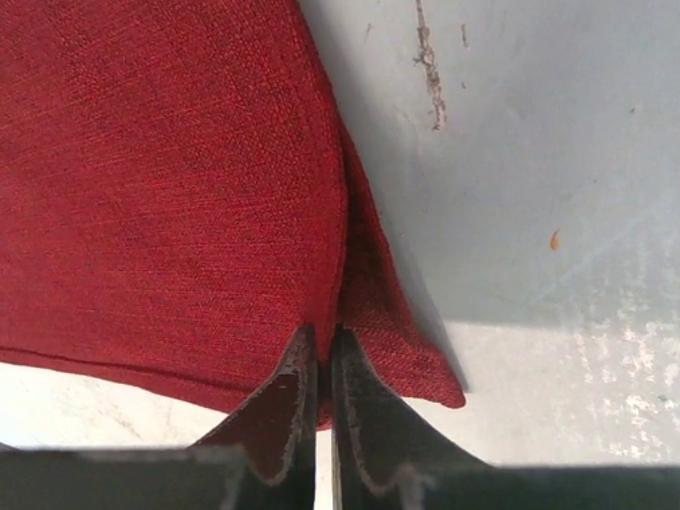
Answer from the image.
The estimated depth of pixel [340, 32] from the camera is 10 cm.
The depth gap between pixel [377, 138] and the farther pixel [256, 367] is 7 cm.
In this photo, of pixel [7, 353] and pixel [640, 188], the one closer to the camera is pixel [640, 188].
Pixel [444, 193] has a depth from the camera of 12 cm.
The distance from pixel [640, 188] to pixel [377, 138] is 5 cm.
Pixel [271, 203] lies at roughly 14 cm from the camera.
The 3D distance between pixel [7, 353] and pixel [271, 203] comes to 24 cm.
